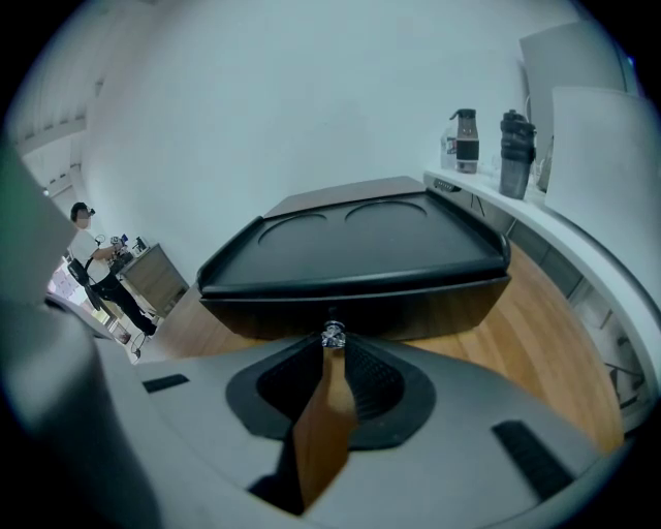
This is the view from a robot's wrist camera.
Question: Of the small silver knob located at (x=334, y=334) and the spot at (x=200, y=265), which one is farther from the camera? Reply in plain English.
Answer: That's the spot at (x=200, y=265).

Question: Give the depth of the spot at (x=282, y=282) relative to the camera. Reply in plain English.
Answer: Somewhere near 4 inches.

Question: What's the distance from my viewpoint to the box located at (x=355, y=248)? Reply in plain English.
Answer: I'd estimate 5 inches.

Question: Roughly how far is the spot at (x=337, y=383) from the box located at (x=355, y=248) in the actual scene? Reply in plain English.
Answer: It's about 4 inches.

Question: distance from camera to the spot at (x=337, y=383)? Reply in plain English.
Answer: Estimated at 4 inches.

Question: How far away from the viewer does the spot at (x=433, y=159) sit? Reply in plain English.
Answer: It's 22 inches away.

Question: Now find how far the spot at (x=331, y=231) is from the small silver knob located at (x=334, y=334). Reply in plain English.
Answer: That's roughly 3 inches.

